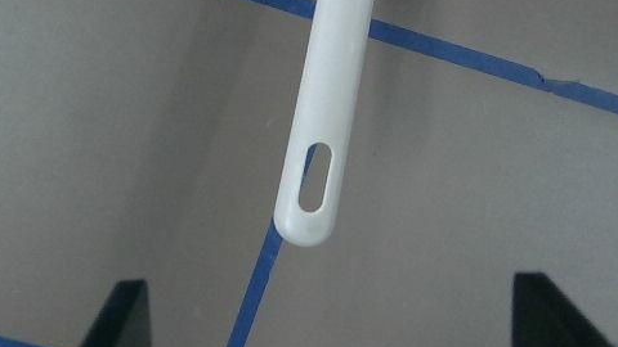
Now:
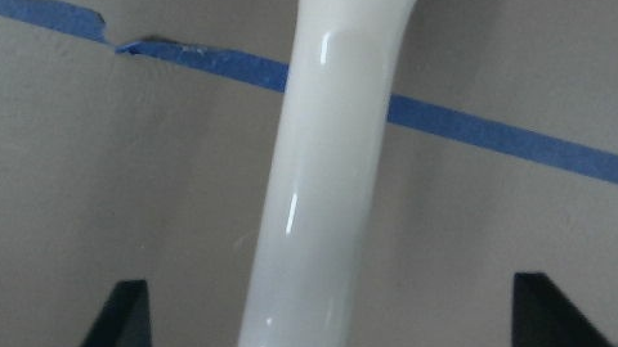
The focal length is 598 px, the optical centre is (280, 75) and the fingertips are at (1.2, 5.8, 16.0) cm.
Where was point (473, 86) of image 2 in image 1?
[420, 14]
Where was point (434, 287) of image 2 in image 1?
[396, 154]
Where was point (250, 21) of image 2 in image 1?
out of view
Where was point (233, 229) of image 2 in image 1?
[265, 113]
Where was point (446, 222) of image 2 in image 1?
[403, 107]
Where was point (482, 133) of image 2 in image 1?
[426, 45]
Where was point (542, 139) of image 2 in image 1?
[463, 50]
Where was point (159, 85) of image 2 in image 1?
[224, 10]
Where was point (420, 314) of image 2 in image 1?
[386, 174]
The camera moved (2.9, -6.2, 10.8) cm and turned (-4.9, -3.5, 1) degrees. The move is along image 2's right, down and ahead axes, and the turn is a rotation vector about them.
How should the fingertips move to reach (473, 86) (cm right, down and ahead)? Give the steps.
Match in image 1: (420, 14)
Lens distortion: small
Corrected for the turn = (420, 14) rotated by (4.9, 3.5, -1) degrees = (460, -43)
Disparity in y = -43 - 86 = -129 px
Pixels from centre = -43 - 75 = -118 px
Depth = (focal length × move down - pixels from centre × move ahead) / disparity = (598 × (-6.2) - (-118) × 10.8) / (-129) = (-3707.6 - (-1274.4)) / (-129) = -2433.2 / (-129) = 18.9 cm
Right of the camera = (x - centre x) × depth / focal length = (473 - 280) × 18.9 / 598 = 6.1 cm
Down from the camera = (y - centre y) × depth / focal length = (86 - 75) × 18.9 / 598 = 0.3 cm
From the fingertips = (right, down, depth) - fingertips = (6.1, 0.3, 18.9) - (1.2, 5.8, 16.0) = (4.9, -5.5, 2.9) cm
Between the fingers? no
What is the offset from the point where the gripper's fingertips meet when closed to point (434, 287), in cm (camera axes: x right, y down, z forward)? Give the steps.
Match in image 1: (396, 154)
Lens distortion: small
Corrected for the turn = (396, 154) rotated by (4.9, 3.5, -1) degrees = (434, 101)
Disparity in y = 101 - 287 = -186 px
Pixels from centre = 101 - 75 = 26 px
Depth = (focal length × move down - pixels from centre × move ahead) / disparity = (598 × (-6.2) - 26 × 10.8) / (-186) = (-3707.6 - 280.8) / (-186) = -3988.4 / (-186) = 21.4 cm
Right of the camera = (x - centre x) × depth / focal length = (434 - 280) × 21.4 / 598 = 5.5 cm
Down from the camera = (y - centre y) × depth / focal length = (287 - 75) × 21.4 / 598 = 7.6 cm
From the fingertips = (right, down, depth) - fingertips = (5.5, 7.6, 21.4) - (1.2, 5.8, 16.0) = (4.3, 1.8, 5.4) cm
Between the fingers? no
